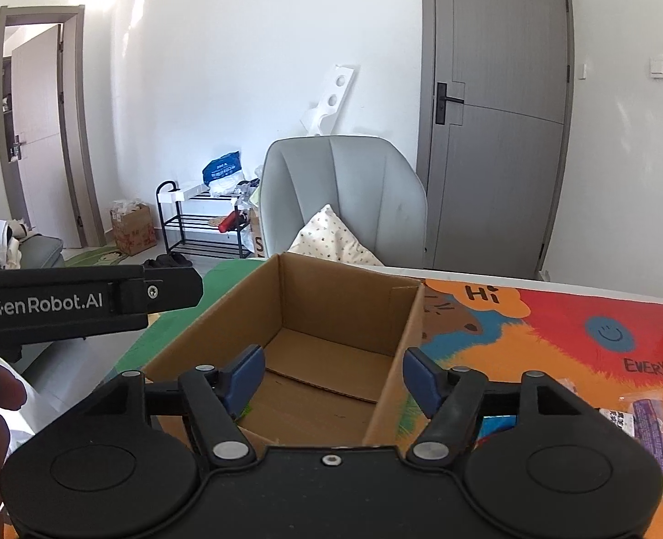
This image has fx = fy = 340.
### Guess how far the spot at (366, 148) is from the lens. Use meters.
0.923 m

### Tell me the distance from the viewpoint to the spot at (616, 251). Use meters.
1.023 m

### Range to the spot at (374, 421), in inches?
6.8 in

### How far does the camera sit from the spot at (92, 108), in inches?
74.5 in

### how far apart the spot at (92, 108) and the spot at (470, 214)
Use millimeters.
2749 mm

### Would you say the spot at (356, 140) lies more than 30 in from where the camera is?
yes

